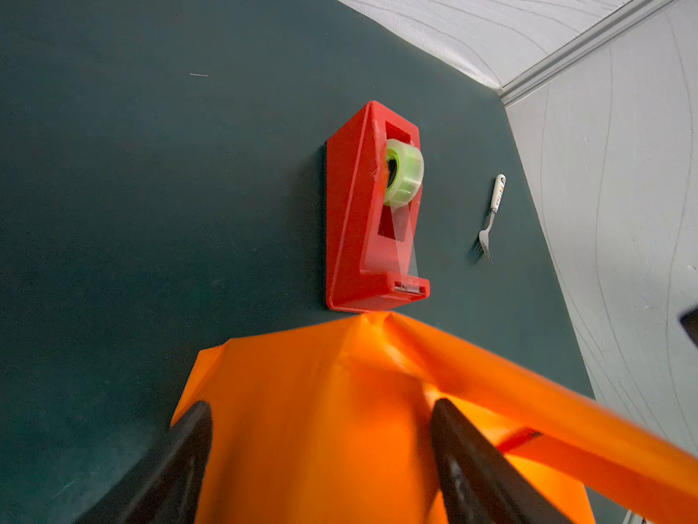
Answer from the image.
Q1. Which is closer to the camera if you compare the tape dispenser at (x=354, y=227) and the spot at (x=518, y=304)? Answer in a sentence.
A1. Looking at the tape dispenser at (x=354, y=227) and the spot at (x=518, y=304), what sits nearer the lens is the tape dispenser at (x=354, y=227).

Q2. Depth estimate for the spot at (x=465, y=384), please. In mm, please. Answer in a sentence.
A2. The camera sees the spot at (x=465, y=384) at a depth of 90 millimetres.

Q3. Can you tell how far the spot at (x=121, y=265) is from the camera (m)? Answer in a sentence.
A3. From where the picture was taken, the spot at (x=121, y=265) is about 0.158 metres away.

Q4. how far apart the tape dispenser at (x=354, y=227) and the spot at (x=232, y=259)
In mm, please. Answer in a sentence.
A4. The direct distance between the tape dispenser at (x=354, y=227) and the spot at (x=232, y=259) works out to 93 millimetres.

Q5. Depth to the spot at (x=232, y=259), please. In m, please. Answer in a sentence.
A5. Along the camera's viewing axis, the spot at (x=232, y=259) is 0.200 metres out.

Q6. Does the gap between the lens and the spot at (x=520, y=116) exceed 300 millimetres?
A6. yes

